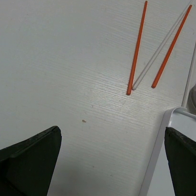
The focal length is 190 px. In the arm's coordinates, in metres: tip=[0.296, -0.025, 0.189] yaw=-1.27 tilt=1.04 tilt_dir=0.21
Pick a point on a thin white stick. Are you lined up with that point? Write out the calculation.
Thin white stick: pixel (160, 46)
Spot straight below the gripper: (99, 134)
Offset right in the image ~ 0.110 m
Offset up in the image ~ 0.165 m
Image right, in the arm's axes = (cos(yaw), sin(yaw)) = (cos(-1.27), sin(-1.27)) = (0.296, -0.955)
Image up, in the arm's axes = (-sin(yaw), cos(yaw)) = (0.955, 0.296)
Move = offset right * image right + offset up * image up = 0.110 * (0.296, -0.955) + 0.165 * (0.955, 0.296) = (0.190, -0.056) m
Goal = tip + move = (0.296, -0.025) + (0.190, -0.056) = (0.486, -0.081) m
Distance to move = sqrt(0.190**2 + (-0.056)**2) = 0.198 m
Lined up (within 0.02 m)? 0.198 >= 0.02, so no
